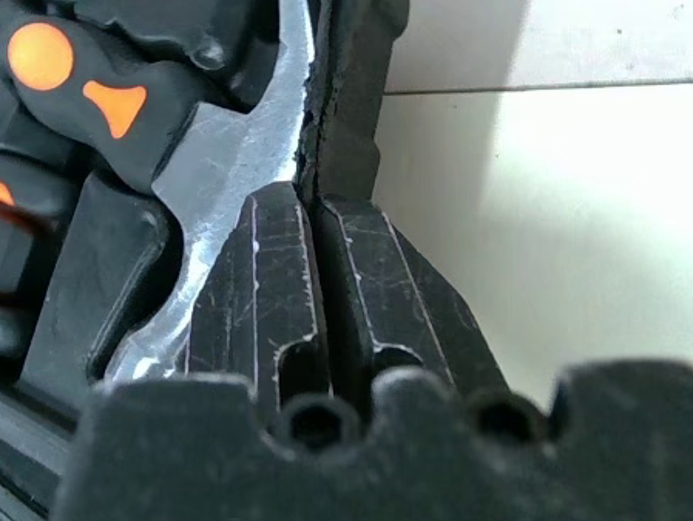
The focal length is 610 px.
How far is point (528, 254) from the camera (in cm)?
11.9
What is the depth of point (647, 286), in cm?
10.6
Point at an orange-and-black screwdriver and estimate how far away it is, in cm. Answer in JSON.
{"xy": [81, 79], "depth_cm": 15.1}
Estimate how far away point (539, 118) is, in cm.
12.9
